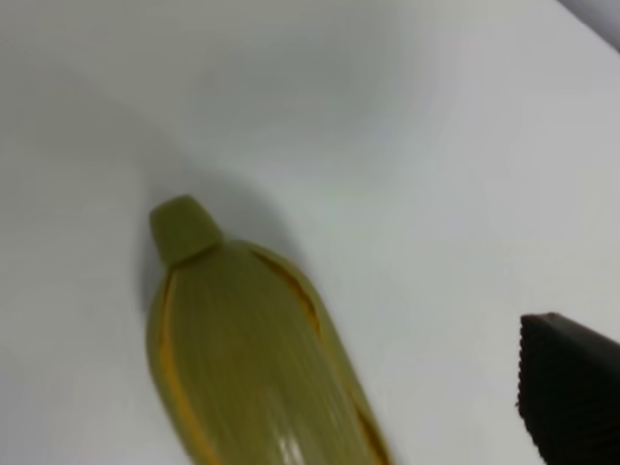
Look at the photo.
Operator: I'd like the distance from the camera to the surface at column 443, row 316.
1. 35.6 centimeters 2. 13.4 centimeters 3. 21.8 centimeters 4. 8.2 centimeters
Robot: 3
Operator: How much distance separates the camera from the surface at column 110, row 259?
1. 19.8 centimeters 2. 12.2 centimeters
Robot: 1
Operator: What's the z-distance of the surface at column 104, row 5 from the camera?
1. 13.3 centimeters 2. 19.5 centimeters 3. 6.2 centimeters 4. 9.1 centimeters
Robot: 2
